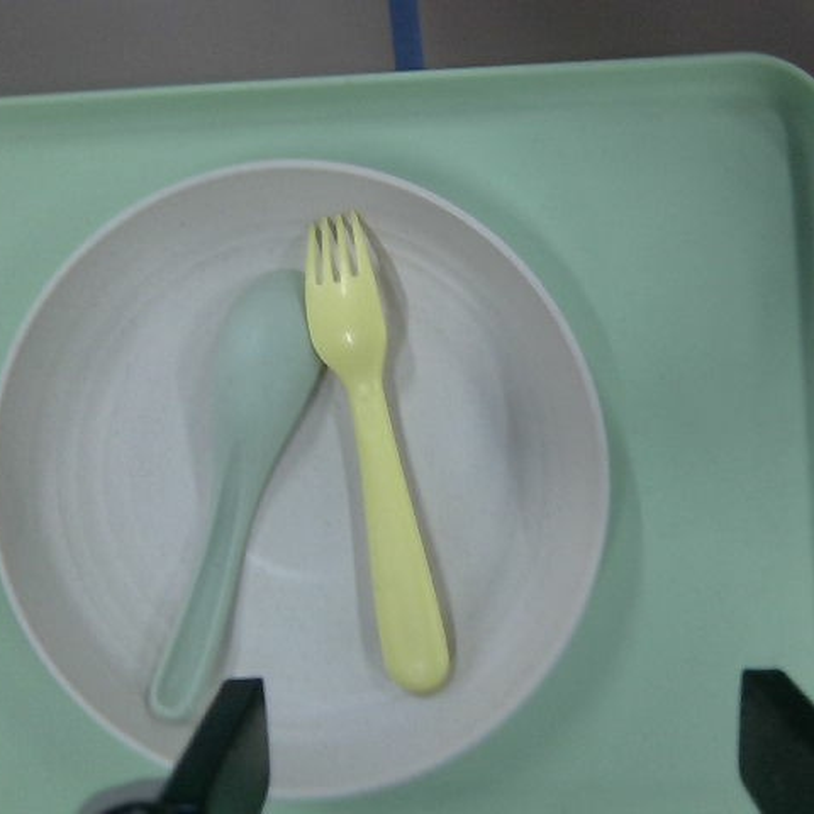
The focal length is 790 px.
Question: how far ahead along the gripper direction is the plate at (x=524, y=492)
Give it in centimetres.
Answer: Approximately 11.4cm.

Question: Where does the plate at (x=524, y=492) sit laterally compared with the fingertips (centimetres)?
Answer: 1.7cm right.

